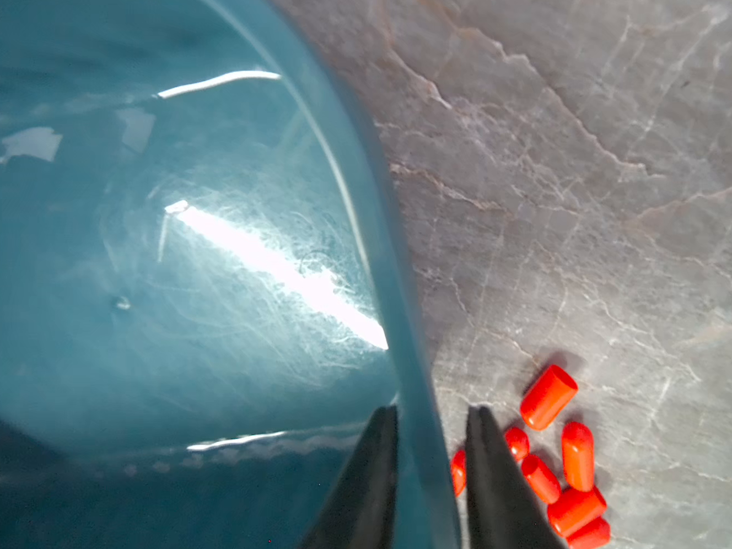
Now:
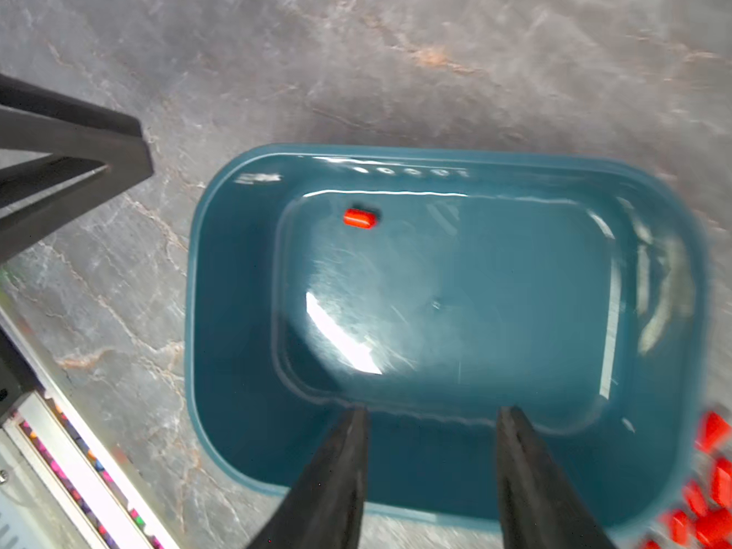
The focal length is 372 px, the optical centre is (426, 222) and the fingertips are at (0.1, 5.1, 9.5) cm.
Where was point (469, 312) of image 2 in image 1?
[169, 304]
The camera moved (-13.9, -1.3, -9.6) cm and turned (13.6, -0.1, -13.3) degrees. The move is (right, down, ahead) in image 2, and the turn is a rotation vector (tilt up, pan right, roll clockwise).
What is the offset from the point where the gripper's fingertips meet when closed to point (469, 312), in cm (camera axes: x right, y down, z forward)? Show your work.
In image 1: (169, 304)
Lens distortion: small
Without the rotation = (169, 304) rotated by (-13.6, 0.1, 13.3) degrees = (130, 334)
Parallax in x = 130 - 469 = -339 px
Pixels from centre = 130 - 426 = -296 px
Depth = (focal length * move right - pixels from centre * move ahead) / parallax = (372 * (-13.9) - (-296) * (-9.6)) / (-339) = (-5170.8 - 2841.6) / (-339) = -8012.4 / (-339) = 23.6 cm
Right of the camera ≈ 2.7 cm
Down from the camera ≈ 5.3 cm
Offset = (right, down, depth) - fingertips = (2.7, 5.3, 23.6) - (0.1, 5.1, 9.5) = (2.6, 0.2, 14.1) cm
Between the fingers? no
